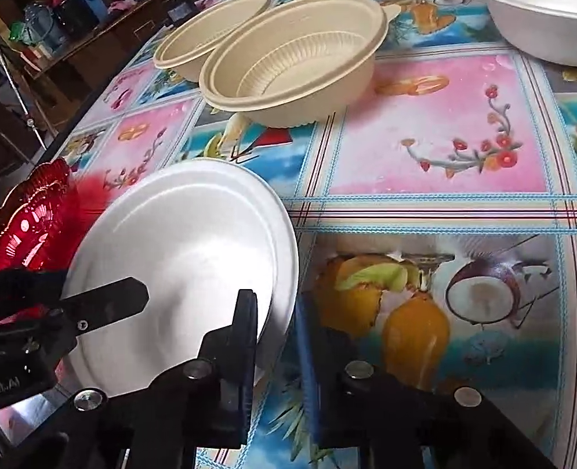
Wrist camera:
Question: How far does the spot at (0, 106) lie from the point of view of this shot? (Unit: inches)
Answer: 103.1

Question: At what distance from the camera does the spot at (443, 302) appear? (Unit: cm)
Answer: 14.3

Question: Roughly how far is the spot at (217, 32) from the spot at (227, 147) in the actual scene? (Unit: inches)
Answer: 9.0

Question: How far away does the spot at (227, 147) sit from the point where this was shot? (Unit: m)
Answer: 0.265

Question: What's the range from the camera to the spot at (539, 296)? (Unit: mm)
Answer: 124

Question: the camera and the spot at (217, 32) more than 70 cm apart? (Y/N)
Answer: N

